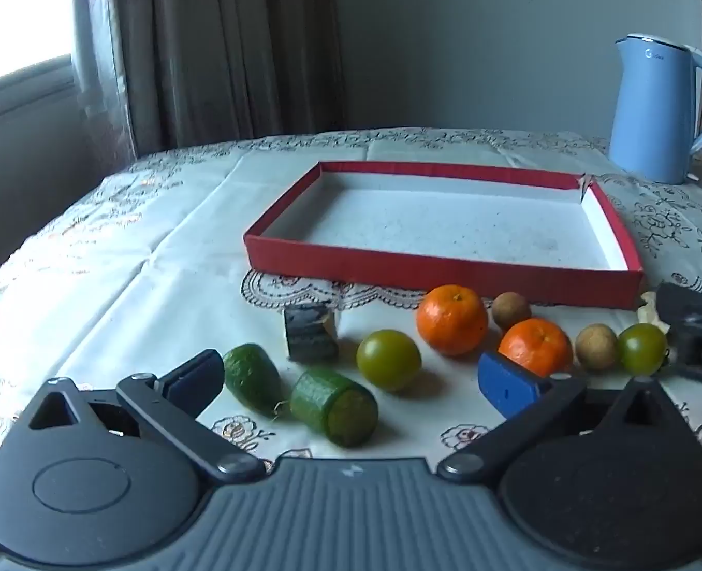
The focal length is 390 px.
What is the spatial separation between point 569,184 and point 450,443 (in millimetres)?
337

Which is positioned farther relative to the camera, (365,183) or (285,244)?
(365,183)

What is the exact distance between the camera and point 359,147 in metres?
0.590

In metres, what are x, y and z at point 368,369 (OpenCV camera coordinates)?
(0.009, 0.045, 0.204)

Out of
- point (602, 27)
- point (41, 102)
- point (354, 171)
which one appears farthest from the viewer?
point (602, 27)

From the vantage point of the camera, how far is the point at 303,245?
0.287 m

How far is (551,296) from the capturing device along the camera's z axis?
25.5 centimetres

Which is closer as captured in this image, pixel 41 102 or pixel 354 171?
pixel 354 171

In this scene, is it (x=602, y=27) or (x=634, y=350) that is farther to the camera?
(x=602, y=27)

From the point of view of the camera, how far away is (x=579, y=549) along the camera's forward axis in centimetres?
3.8

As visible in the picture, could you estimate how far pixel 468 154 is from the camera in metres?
0.542

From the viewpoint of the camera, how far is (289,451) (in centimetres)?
17.8

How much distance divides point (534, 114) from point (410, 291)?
111.3cm

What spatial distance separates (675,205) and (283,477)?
1.889 feet

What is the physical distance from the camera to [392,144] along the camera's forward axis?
59.2 centimetres

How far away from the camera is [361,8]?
43.19 inches

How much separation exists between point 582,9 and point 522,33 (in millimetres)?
231

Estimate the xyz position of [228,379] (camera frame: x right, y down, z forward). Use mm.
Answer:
(-68, 53, 203)

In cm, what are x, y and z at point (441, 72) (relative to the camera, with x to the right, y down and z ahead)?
(30.4, -70.3, 112.2)

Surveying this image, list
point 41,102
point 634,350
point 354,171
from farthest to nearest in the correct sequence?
point 41,102, point 354,171, point 634,350

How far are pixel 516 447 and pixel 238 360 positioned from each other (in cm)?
16.7

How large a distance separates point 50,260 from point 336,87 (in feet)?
3.960

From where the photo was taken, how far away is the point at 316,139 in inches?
25.80
